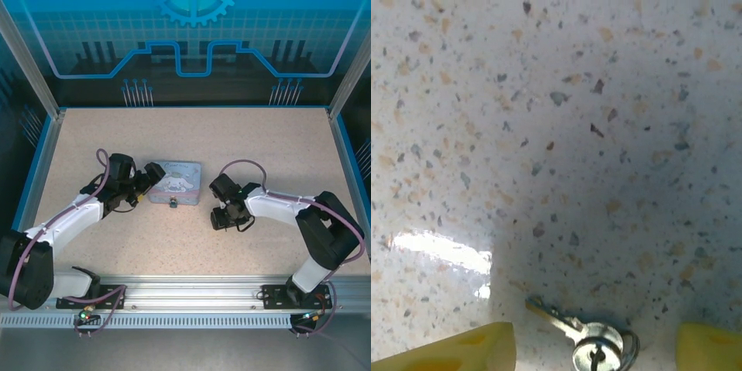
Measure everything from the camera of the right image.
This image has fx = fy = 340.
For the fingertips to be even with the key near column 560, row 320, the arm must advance 6 mm.
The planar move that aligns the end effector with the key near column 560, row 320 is 10 mm left and 2 mm up.
